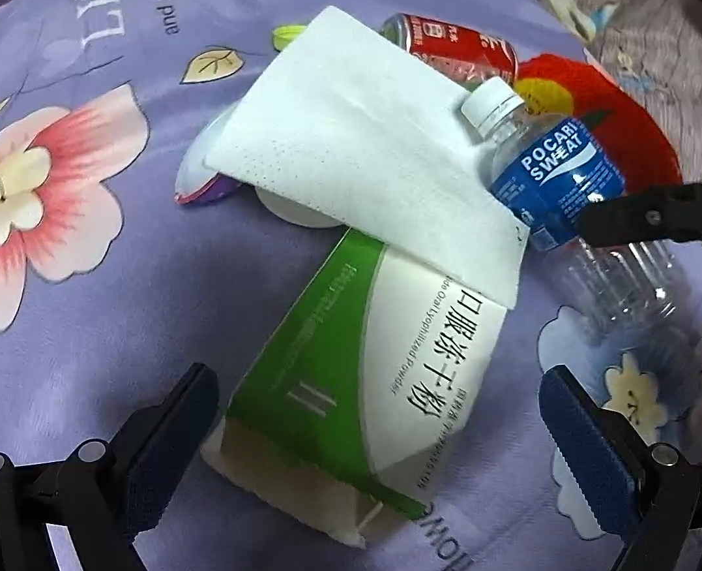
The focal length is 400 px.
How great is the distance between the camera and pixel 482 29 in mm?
318

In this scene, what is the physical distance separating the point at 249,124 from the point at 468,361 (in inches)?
4.68

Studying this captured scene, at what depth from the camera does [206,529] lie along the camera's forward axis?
121 mm

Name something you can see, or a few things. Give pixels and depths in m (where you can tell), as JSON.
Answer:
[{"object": "purple floral cloth", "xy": [28, 324]}, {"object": "white tissue", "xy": [361, 142], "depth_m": 0.154}]

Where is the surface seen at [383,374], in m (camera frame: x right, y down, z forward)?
(0.011, 0.030, 0.130)

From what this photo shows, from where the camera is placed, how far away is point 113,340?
145 millimetres

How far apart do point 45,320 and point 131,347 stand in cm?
4.6

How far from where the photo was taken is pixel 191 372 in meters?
0.10

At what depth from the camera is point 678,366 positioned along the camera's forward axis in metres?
0.20

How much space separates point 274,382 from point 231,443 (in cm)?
2.5

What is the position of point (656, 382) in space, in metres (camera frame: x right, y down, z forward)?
(0.193, 0.066, 0.196)

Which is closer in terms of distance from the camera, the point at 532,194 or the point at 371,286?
the point at 371,286

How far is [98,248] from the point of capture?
0.524ft

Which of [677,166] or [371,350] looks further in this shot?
[677,166]

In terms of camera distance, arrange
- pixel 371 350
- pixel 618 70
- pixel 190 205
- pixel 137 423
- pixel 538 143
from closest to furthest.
pixel 137 423 → pixel 371 350 → pixel 538 143 → pixel 190 205 → pixel 618 70

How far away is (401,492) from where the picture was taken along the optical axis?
4.47 inches

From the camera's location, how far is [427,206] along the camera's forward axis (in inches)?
6.12

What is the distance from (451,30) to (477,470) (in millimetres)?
257
